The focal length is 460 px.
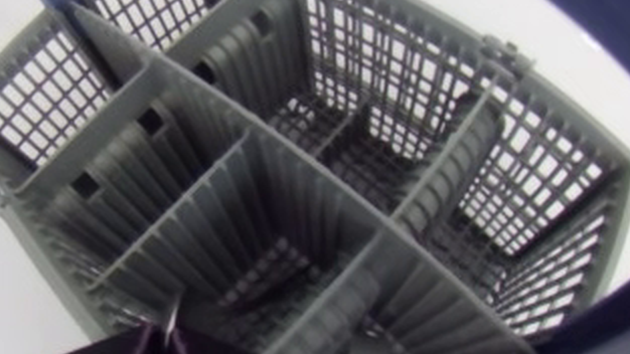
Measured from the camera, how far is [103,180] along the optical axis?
0.169 meters

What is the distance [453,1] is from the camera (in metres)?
0.317

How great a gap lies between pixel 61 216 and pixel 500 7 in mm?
325

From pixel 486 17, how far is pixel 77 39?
0.899 feet

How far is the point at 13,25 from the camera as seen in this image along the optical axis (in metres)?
0.341

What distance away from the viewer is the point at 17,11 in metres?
0.349

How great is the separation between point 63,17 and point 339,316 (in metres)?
0.165

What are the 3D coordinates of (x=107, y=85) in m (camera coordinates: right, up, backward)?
(-0.095, 0.045, -0.196)

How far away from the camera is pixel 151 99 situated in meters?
0.173

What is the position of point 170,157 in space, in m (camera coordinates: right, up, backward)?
(-0.062, 0.009, -0.190)

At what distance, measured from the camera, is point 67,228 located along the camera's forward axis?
0.521 feet

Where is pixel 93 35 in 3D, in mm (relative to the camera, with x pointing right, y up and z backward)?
(-94, 66, -179)

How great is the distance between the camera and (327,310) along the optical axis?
0.432ft

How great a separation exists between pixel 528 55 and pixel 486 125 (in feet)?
0.555

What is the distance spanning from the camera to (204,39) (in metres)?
0.185

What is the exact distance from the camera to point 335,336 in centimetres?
13.0

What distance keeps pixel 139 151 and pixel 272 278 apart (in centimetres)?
9.0

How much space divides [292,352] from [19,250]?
0.218 metres
